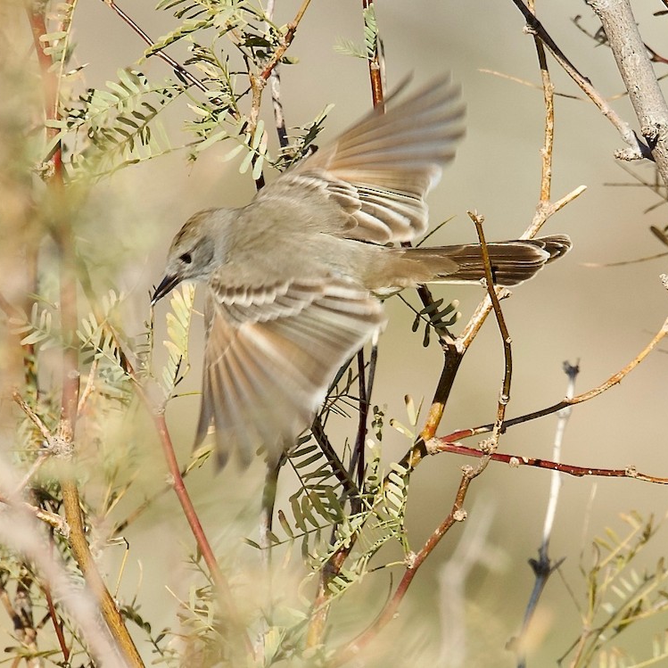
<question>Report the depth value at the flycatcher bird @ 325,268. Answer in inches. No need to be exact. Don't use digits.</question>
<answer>thirty-four inches</answer>
